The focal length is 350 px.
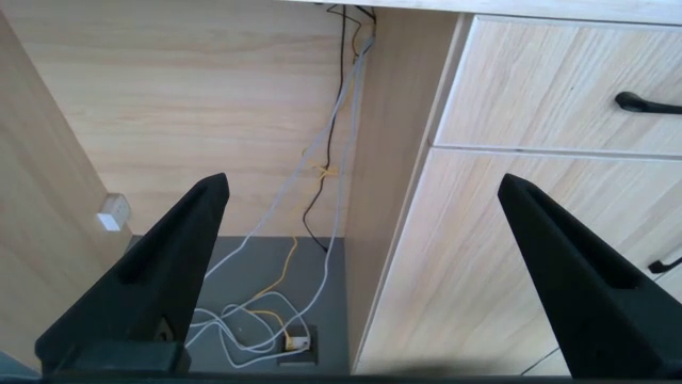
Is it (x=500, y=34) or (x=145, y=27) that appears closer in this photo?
(x=500, y=34)

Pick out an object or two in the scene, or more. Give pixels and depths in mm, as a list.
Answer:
- black drawer handle (647, 104): 311 mm

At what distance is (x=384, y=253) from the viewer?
55.5cm

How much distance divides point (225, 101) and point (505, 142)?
27.38 inches

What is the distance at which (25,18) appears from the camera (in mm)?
725

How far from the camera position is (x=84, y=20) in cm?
72.6

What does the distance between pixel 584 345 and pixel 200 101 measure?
906 millimetres

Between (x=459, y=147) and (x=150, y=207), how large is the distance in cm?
104.3

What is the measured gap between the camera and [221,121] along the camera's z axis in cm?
89.9

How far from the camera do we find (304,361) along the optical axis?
991 mm

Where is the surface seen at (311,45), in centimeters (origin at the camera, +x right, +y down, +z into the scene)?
(-6.3, -33.6, 76.3)

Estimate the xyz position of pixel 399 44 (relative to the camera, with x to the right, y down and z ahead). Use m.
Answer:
(0.079, -0.217, 0.489)

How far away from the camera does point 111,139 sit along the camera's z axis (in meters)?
0.936

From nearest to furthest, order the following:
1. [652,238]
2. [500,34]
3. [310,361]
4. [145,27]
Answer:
[500,34]
[652,238]
[145,27]
[310,361]

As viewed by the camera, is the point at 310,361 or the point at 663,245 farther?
the point at 310,361

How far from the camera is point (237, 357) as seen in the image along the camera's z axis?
3.250 feet

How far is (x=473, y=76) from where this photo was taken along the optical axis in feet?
0.983

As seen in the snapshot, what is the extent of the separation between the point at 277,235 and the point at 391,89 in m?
0.800
